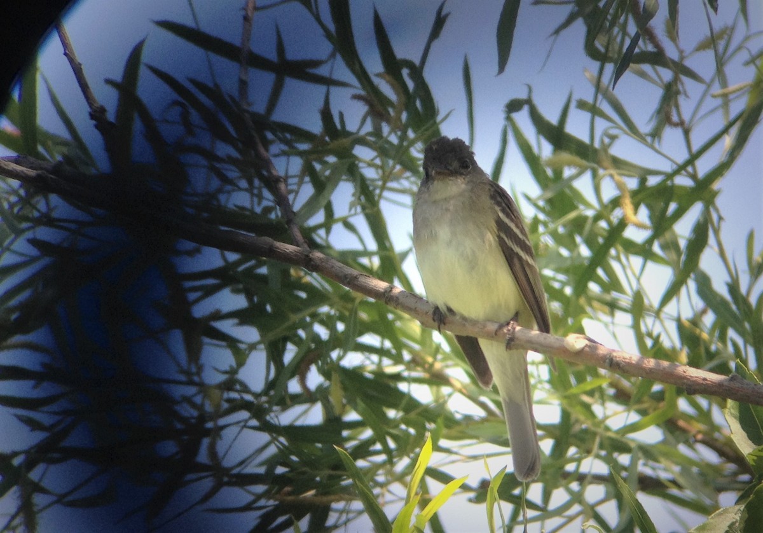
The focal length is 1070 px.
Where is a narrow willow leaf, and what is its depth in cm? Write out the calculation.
Pixel: (253, 57)
Edges: (156, 23), (351, 86)
Size in the image = √((351 - 156)² + (86 - 23)²) = 205 px
Real size ≈ 7.0 cm
Distance = focal length × real size / size in the image = 1070 × 7.0 / 205 = 36.5 cm
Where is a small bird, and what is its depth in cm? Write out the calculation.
Pixel: (481, 277)
Edges: (441, 137), (535, 476)
Size in the image = √((535 - 441)² + (476 - 137)²) = 352 px
Real size ≈ 14.4 cm
Distance = focal length × real size / size in the image = 1070 × 14.4 / 352 = 43.8 cm
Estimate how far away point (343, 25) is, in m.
0.365
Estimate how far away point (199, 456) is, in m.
0.374
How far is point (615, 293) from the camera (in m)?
0.454
